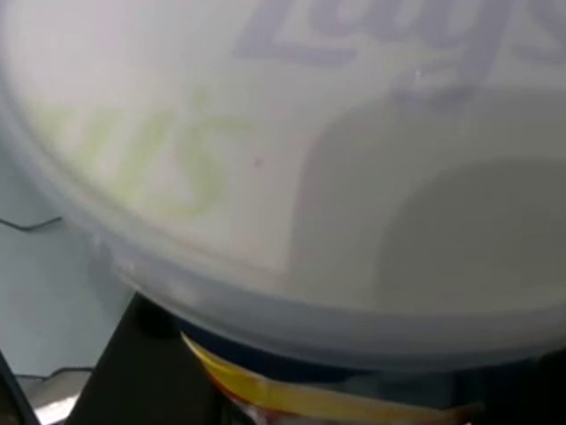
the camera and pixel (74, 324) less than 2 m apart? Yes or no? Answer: Yes
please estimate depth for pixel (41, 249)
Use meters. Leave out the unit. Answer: 1.31
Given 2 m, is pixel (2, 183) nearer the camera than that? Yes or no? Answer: Yes
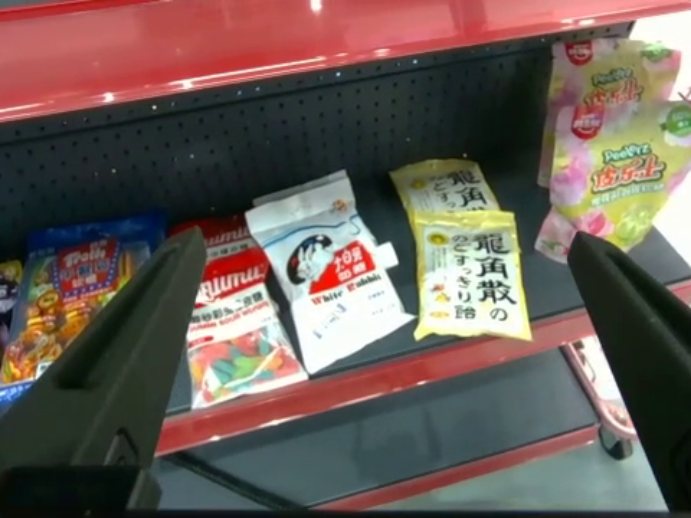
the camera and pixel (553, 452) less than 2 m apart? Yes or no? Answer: Yes
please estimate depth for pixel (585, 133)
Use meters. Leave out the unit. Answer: 0.51
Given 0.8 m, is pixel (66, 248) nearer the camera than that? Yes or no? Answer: Yes
